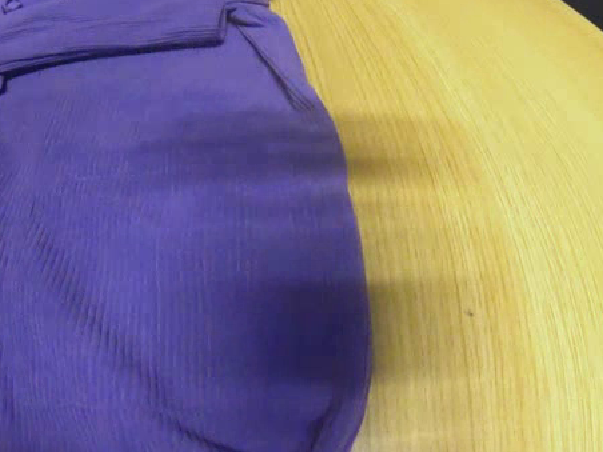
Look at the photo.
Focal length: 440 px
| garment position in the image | x=115, y=244 |
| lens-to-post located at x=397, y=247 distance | Not visible. |
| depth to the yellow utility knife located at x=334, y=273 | Yellow utility knife not found. |
